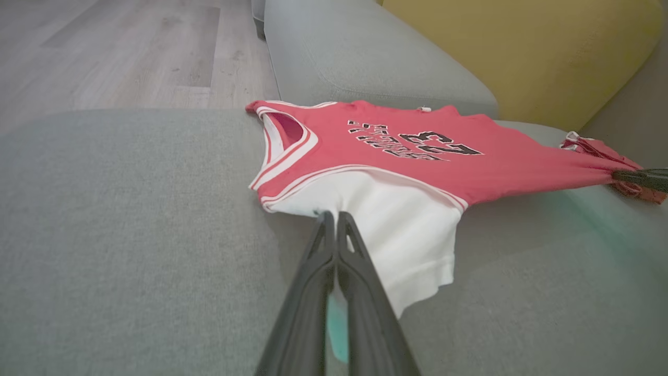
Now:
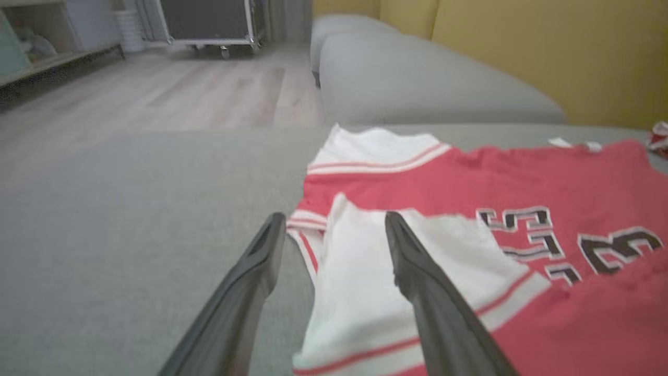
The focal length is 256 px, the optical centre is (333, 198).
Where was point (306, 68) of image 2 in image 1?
[245, 11]
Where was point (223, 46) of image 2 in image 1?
out of view
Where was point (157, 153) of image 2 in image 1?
[117, 145]
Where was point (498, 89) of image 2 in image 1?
[448, 77]
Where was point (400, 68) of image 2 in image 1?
[360, 42]
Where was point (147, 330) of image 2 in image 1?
[190, 362]
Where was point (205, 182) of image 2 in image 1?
[194, 188]
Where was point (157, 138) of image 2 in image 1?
[108, 122]
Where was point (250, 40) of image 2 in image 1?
out of view
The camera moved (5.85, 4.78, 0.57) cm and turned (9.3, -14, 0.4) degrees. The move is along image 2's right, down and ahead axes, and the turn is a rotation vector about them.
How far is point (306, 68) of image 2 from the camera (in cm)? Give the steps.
Match in image 1: (245, 11)
Lens distortion: small
Corrected for the turn = (245, 11) rotated by (-9.3, 14, -0.4) degrees = (315, 76)
Shift in x = 315 - 306 = 9 px, too small to triangulate
Estimated depth ≈ 209.6 cm
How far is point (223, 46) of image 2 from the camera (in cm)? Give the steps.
Match in image 1: out of view, so can't triangulate
Estimated depth ≈ 219.5 cm
